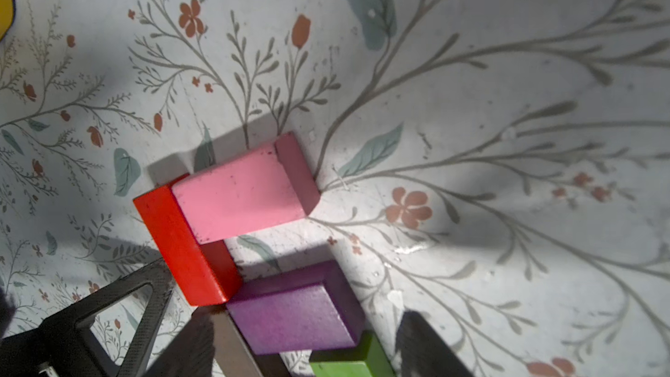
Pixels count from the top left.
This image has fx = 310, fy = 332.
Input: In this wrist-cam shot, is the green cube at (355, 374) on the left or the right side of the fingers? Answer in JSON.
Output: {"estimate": "right"}
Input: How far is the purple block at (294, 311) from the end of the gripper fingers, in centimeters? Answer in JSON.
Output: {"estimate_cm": 4.1}
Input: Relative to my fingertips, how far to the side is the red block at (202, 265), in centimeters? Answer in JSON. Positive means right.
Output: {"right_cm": -5.2}
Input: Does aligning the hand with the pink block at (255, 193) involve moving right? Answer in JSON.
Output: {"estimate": false}
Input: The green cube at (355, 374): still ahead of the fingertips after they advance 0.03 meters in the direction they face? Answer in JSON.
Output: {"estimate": false}
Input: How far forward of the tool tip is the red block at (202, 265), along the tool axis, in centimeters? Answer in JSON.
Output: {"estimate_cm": 4.6}
